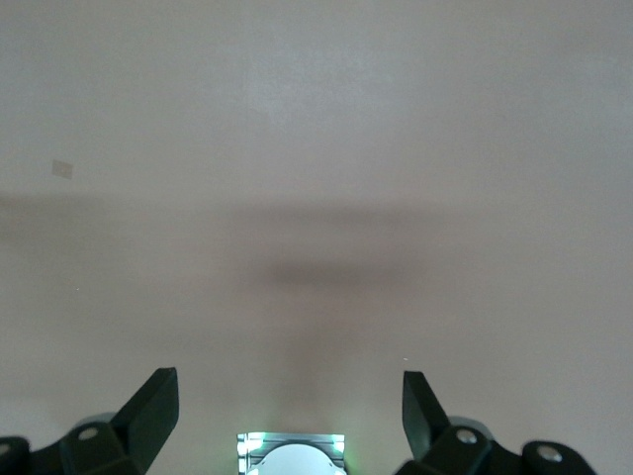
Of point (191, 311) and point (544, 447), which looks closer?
point (544, 447)

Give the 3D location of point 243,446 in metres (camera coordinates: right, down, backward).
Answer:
(-0.140, 0.387, -0.708)

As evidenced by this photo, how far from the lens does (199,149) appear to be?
0.56 metres

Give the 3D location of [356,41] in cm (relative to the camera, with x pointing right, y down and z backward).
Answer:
(5.2, -27.3, -52.5)

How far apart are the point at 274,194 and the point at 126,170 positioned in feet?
0.74

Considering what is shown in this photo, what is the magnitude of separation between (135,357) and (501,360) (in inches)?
24.93

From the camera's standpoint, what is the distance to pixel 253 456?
71.4 centimetres

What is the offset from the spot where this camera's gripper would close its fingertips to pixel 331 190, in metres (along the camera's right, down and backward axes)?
(0.030, -0.133, -0.416)

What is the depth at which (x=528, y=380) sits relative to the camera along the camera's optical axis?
2.203ft

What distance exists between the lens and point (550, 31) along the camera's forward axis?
0.52 m

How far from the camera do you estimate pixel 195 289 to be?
622 millimetres

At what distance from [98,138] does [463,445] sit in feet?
2.03

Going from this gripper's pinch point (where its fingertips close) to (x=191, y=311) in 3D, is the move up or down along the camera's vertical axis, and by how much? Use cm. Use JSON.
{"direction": "down", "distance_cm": 6.0}

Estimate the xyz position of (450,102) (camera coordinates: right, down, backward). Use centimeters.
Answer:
(18.9, -19.6, -54.7)

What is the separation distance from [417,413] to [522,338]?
2.044 ft

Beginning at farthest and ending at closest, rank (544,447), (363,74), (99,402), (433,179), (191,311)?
(99,402) > (191,311) > (433,179) > (363,74) > (544,447)

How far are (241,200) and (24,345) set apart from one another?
0.46m

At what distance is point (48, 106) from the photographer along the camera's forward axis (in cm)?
54.6

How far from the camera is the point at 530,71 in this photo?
21.13 inches

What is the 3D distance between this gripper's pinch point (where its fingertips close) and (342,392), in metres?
0.56

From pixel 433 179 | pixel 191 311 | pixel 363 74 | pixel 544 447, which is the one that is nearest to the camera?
pixel 544 447

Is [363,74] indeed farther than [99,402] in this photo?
No

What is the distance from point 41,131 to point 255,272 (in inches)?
14.83

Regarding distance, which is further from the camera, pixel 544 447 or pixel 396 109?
pixel 396 109

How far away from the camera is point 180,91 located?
21.31 inches

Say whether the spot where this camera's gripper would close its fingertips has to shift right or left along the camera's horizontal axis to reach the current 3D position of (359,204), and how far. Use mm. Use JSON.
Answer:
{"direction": "right", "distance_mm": 73}

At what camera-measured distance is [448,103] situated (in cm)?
54.8
